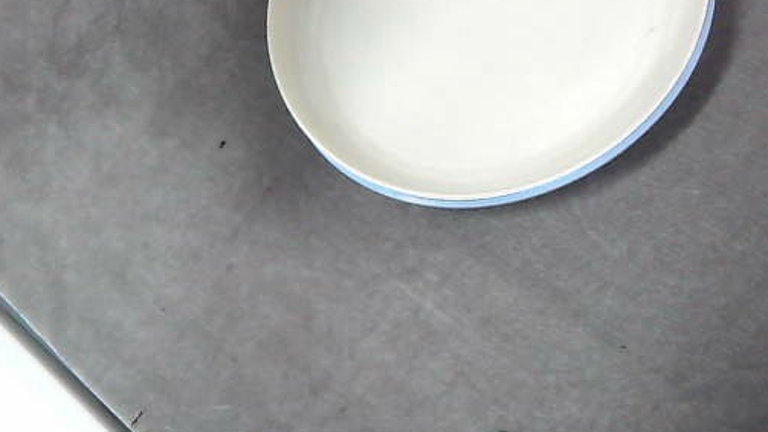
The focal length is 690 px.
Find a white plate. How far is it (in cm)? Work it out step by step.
Pixel: (486, 51)
Endpoints: (272, 68), (693, 68)
Span in the image = 693 − 272 = 421 px
Real span ≈ 19.4 cm
Depth = focal length × real span / span in the image = 690 × 19.4 / 421 = 31.8 cm
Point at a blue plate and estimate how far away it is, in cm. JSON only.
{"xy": [541, 186], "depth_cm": 30.6}
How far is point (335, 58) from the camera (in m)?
0.368
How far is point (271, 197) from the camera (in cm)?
36.9
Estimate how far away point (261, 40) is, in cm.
39.8
